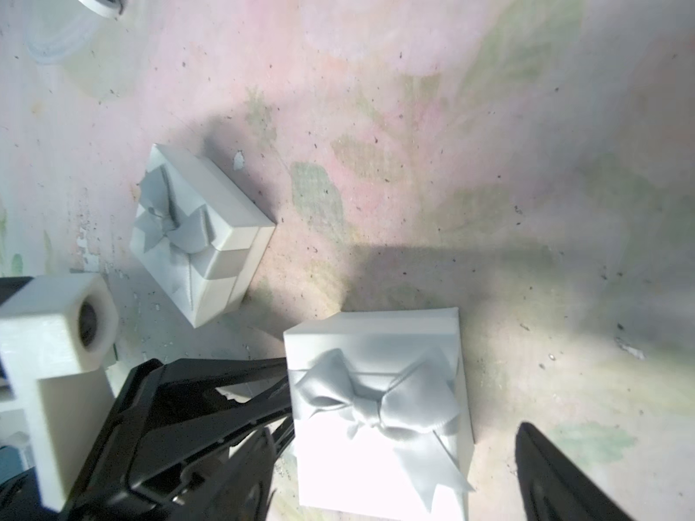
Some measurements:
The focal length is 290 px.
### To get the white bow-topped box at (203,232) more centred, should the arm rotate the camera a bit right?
no

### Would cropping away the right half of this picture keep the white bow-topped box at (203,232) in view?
yes

